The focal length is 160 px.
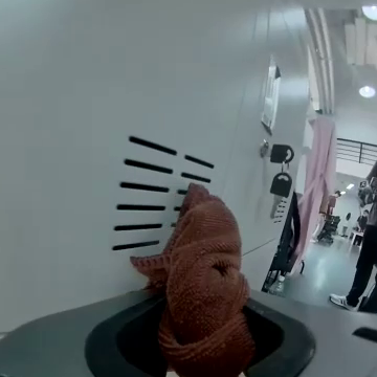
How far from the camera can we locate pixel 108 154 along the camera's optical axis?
6.6 cm

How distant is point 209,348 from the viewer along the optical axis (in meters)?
0.055

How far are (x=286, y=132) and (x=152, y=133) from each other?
244 millimetres

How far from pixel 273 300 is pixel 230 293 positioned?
30mm

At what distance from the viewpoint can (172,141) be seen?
0.089 meters

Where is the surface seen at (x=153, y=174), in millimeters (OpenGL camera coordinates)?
(-19, 8, -84)

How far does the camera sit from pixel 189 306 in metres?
0.067

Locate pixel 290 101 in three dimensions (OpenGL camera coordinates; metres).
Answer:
(0.171, 0.154, -0.231)

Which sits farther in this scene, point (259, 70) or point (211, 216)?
point (259, 70)

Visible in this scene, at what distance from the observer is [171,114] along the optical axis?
0.085 m

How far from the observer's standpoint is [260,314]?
6.0cm

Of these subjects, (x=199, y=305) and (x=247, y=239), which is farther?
(x=247, y=239)

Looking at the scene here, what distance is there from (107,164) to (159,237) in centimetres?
5.2

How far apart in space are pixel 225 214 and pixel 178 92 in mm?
77

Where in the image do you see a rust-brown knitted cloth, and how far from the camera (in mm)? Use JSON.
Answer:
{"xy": [203, 286], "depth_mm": 69}

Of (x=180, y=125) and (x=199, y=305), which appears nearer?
(x=199, y=305)

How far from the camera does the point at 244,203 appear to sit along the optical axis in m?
0.166

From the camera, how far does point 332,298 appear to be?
2.792ft
